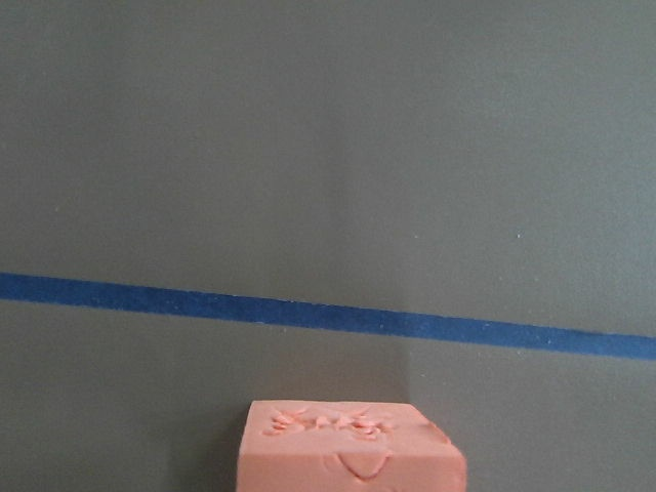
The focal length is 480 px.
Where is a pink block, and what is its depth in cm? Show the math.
Pixel: (301, 446)
Opposite edges: (241, 446), (454, 446)
Size in pixels = 454 − 241 = 213 px
Physical size ≈ 6.2 cm
Distance from the camera = focal length × physical size ÷ size in pixels = 480 × 6.2 ÷ 213 = 14.0 cm
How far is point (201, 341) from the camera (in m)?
0.179
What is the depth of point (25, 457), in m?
0.170
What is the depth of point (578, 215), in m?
0.198
